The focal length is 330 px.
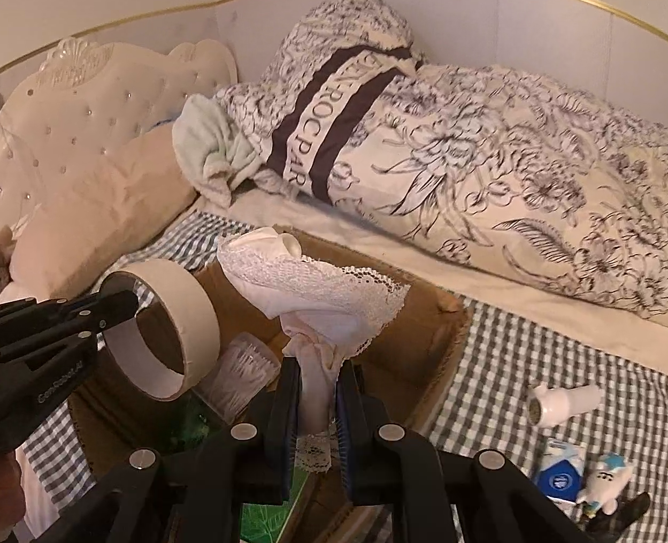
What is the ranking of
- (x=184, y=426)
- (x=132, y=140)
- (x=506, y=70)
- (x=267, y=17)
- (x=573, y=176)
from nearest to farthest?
(x=184, y=426), (x=573, y=176), (x=506, y=70), (x=132, y=140), (x=267, y=17)

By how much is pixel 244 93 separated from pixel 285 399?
0.68 m

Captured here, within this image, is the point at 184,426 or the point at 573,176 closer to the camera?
the point at 184,426

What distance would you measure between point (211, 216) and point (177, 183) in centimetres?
11.6

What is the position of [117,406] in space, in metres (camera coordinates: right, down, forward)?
(-0.199, 0.124, 0.239)

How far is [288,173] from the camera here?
0.55 meters

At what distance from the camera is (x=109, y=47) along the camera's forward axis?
875mm

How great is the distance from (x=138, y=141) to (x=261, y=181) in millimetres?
363

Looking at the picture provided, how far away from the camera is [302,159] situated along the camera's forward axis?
0.52 m

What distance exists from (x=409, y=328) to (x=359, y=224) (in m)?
0.34

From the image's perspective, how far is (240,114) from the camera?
23.03 inches

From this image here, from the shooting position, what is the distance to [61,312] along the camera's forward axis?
5.69 inches

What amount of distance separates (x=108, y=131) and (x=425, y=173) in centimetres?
121.6

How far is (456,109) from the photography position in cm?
48.6

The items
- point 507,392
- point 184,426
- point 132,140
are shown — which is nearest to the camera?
point 184,426

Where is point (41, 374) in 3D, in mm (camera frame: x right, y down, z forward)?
(-113, 39, 86)

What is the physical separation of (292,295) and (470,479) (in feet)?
0.26

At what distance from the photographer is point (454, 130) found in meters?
0.46

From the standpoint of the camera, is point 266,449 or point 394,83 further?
point 394,83

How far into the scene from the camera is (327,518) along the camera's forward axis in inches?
9.39

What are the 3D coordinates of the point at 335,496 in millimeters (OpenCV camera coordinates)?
(4, 208, 255)

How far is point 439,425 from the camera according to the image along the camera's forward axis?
0.31 m

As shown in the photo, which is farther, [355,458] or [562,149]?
[562,149]
